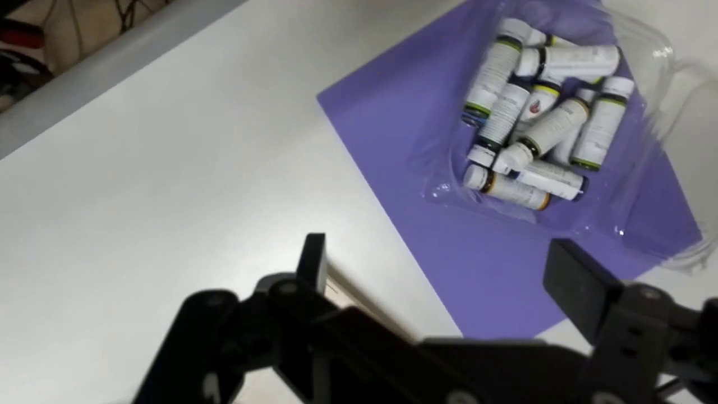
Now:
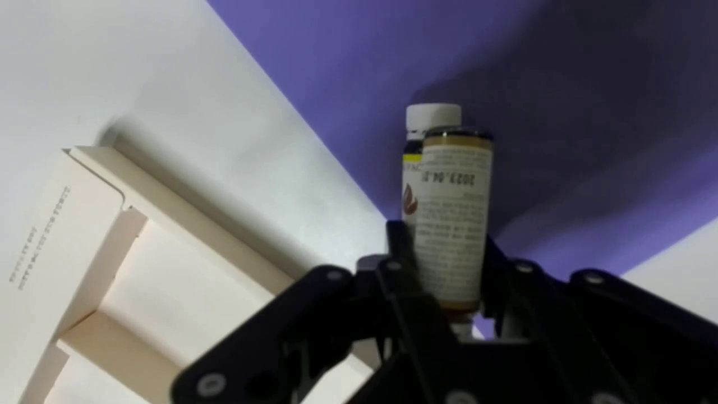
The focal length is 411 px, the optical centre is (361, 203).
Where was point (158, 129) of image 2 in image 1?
[344, 255]
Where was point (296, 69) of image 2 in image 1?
[417, 238]
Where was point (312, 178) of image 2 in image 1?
[414, 283]
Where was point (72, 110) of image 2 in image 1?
[301, 241]
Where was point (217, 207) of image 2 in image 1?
[365, 293]
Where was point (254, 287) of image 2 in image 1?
hidden
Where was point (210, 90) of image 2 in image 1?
[375, 241]
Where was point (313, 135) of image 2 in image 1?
[418, 265]
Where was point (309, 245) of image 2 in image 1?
[406, 313]
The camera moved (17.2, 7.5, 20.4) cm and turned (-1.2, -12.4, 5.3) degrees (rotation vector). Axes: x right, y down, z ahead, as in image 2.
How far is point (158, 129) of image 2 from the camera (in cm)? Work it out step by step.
In image 1: (344, 255)
Lens distortion: small
Corrected for the turn = (344, 255) rotated by (1.2, 12.4, -5.3) degrees = (438, 244)
Parallax in x = 438 − 158 = 280 px
Pixels from centre = 438 − 361 = 77 px
Depth = (focal length × move right − pixels from centre × move ahead) / parallax = (411 × 17.2 − 77 × 20.4) / 280 = (7069.2 − 1570.8) / 280 = 5498.4 / 280 = 19.6 cm
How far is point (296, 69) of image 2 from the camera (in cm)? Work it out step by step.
In image 1: (417, 238)
Lens distortion: small
Corrected for the turn = (417, 238) rotated by (1.2, 12.4, -5.3) degrees = (514, 221)
Parallax in x = 514 − 296 = 218 px
Pixels from centre = 514 − 361 = 153 px
Depth = (focal length × move right − pixels from centre × move ahead) / parallax = (411 × 17.2 − 153 × 20.4) / 218 = (7069.2 − 3121.2) / 218 = 3948 / 218 = 18.1 cm
